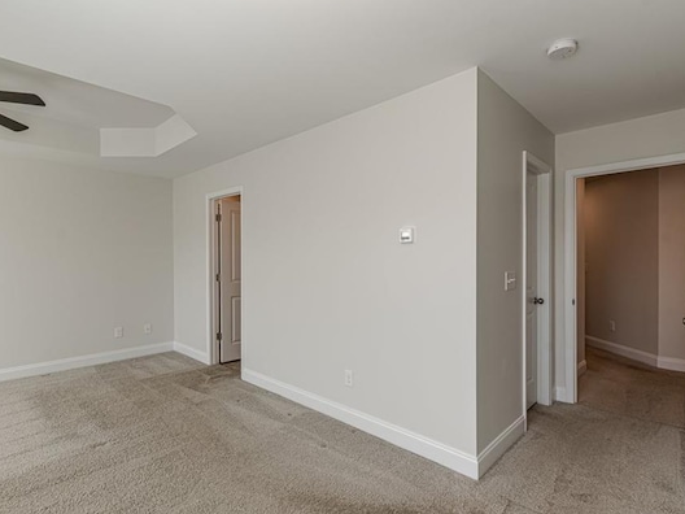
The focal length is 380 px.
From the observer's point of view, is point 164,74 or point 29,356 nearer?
point 164,74

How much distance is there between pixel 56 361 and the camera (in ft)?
13.6

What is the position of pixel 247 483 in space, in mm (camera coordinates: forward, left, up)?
(2163, 555, -1309)

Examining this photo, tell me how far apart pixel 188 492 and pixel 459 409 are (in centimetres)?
165

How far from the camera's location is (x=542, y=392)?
3.48 m

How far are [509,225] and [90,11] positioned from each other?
265 cm

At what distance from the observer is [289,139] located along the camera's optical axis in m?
3.47

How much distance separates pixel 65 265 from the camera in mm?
4238

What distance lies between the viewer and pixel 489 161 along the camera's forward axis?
2452 mm

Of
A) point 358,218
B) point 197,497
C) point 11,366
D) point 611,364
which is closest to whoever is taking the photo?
point 197,497

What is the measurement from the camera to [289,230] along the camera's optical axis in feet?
11.4

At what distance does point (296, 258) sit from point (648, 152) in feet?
9.60

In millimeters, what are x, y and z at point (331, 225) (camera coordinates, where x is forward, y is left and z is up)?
(3115, 97, 259)

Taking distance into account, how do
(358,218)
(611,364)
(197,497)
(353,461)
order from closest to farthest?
(197,497), (353,461), (358,218), (611,364)

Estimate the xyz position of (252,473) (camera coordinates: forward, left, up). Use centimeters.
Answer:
(227, 55, -131)

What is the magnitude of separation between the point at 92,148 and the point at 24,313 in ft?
6.41

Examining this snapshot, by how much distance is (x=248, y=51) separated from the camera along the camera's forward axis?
2.04m

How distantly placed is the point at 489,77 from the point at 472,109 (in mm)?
309

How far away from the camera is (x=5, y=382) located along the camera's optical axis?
3.75 metres

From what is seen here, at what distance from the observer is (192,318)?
15.9 feet

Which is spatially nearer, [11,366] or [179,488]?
[179,488]

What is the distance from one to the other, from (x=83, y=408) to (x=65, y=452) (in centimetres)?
81
